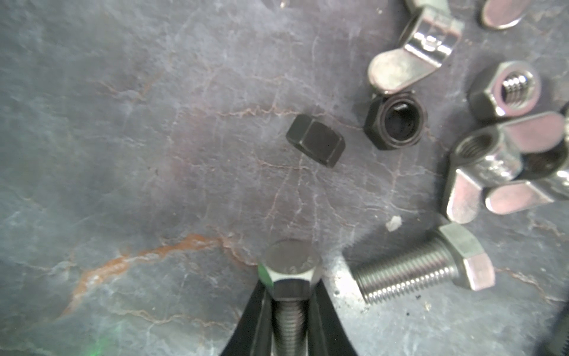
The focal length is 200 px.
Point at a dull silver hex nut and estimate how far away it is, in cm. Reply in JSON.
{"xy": [504, 93], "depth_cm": 8.8}
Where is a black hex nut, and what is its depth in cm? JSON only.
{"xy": [396, 120], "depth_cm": 8.8}
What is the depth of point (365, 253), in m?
0.098
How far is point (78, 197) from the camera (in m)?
0.090
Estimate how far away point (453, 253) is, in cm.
8.0
